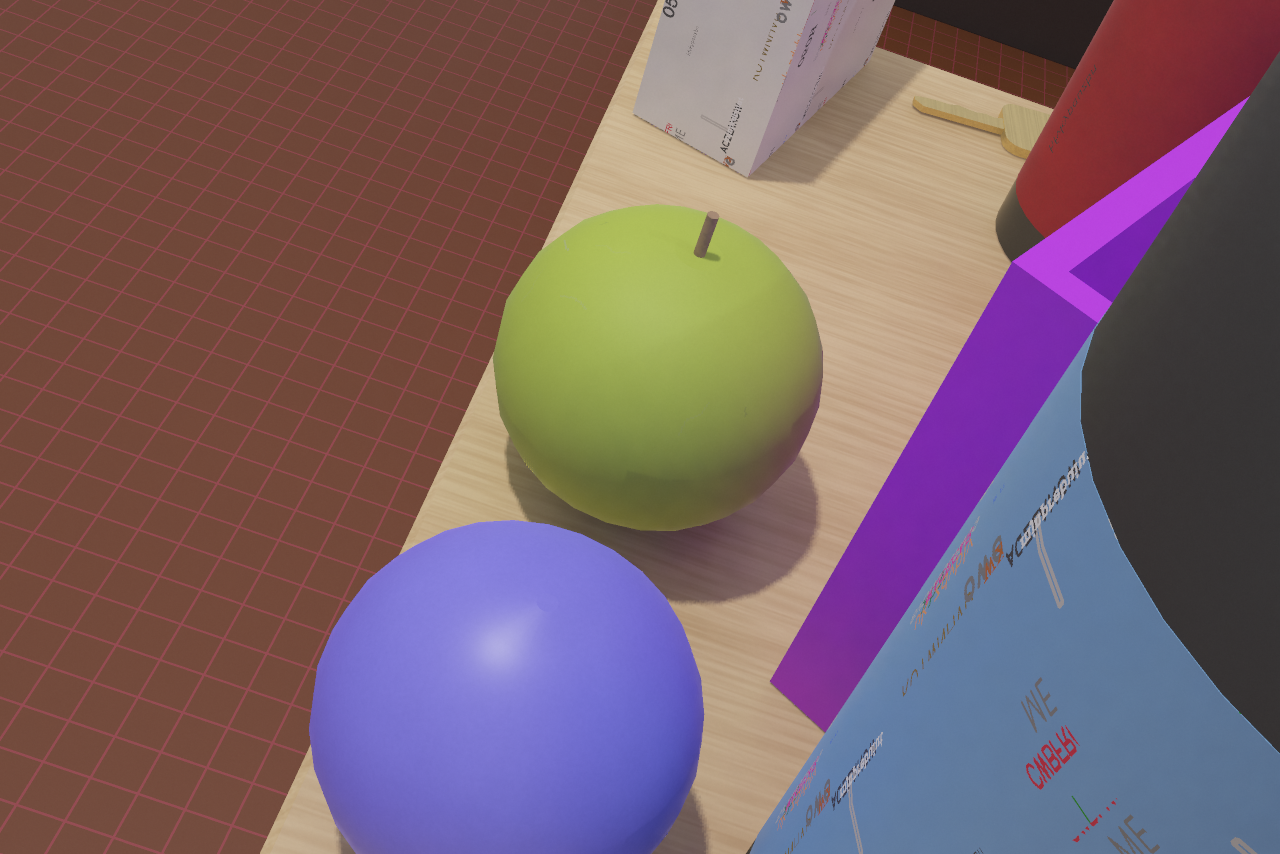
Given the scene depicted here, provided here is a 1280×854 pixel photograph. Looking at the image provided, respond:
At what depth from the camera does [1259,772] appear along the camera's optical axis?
0.112 m

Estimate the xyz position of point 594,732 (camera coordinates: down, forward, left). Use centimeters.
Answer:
(4.6, 20.6, 0.7)

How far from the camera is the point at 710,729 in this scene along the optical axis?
28.3 centimetres

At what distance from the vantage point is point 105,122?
181.4cm

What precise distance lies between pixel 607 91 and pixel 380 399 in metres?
0.786

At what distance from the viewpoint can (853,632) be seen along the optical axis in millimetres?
270

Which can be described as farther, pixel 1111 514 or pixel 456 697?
pixel 456 697

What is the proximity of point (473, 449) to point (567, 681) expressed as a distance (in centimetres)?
12.1

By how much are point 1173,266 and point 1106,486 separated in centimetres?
2.0

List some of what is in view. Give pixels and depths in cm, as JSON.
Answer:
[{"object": "ball", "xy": [507, 700], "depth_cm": 20.3}]

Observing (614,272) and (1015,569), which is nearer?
(1015,569)

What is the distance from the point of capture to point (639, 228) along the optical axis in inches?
11.17

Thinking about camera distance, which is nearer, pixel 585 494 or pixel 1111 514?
pixel 1111 514

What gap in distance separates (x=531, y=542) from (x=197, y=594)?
4.033ft

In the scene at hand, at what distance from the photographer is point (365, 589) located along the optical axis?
0.748ft

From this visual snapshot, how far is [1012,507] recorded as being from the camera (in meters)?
0.143

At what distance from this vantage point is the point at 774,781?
279mm

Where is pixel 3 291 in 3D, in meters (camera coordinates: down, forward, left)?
(-0.155, 1.573, 0.730)
